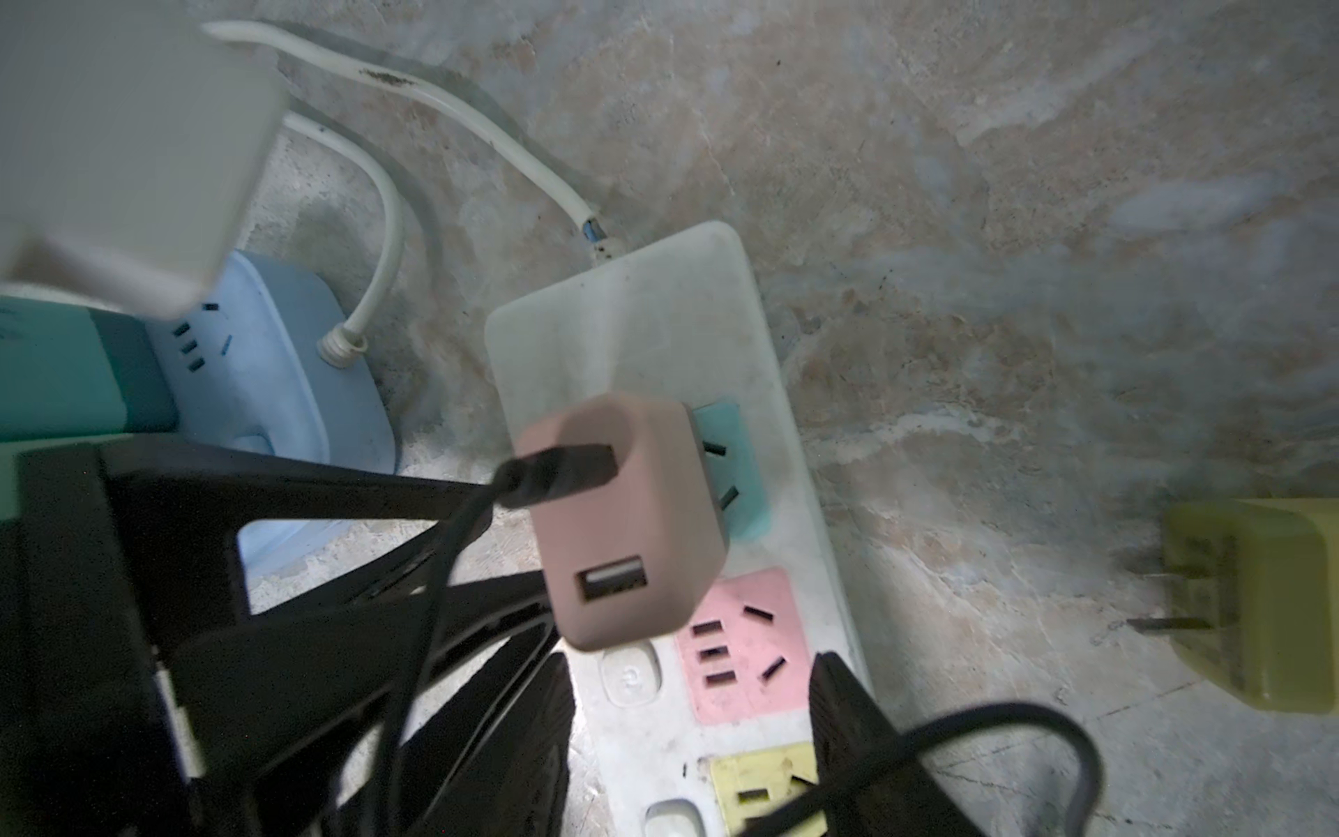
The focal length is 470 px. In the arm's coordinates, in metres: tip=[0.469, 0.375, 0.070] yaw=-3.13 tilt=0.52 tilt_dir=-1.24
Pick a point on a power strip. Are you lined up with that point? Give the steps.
Power strip: at (653, 325)
Going straight down, the gripper lands at: (703, 622)
Error right in the image: about -0.013 m
Error up in the image: about 0.073 m
Image right, in the arm's axes = (cos(yaw), sin(yaw)) = (cos(-3.13), sin(-3.13)) = (-1.000, -0.012)
Image up, in the arm's axes = (-sin(yaw), cos(yaw)) = (0.012, -1.000)
Move = error right * image right + error up * image up = -0.013 * (-1.000, -0.012) + 0.073 * (0.012, -1.000) = (0.014, -0.073) m
Goal = tip + move = (0.469, 0.375) + (0.014, -0.073) = (0.483, 0.302) m
Length of the move = sqrt(0.014^2 + (-0.073)^2) = 0.074 m
Lined up (within 0.02 m)? 0.074 >= 0.02, so no
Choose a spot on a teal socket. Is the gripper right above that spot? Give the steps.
Teal socket: at (733, 464)
Going straight down, the gripper lands at: (703, 622)
Error right in the image: about 0.008 m
Error up in the image: about 0.039 m
Image right, in the arm's axes = (cos(yaw), sin(yaw)) = (cos(-3.13), sin(-3.13)) = (-1.000, -0.012)
Image up, in the arm's axes = (-sin(yaw), cos(yaw)) = (0.012, -1.000)
Move = error right * image right + error up * image up = 0.008 * (-1.000, -0.012) + 0.039 * (0.012, -1.000) = (-0.008, -0.039) m
Goal = tip + move = (0.469, 0.375) + (-0.008, -0.039) = (0.461, 0.336) m
Length of the move = sqrt((-0.008)^2 + (-0.039)^2) = 0.040 m
Lined up (within 0.02 m)? 0.040 >= 0.02, so no
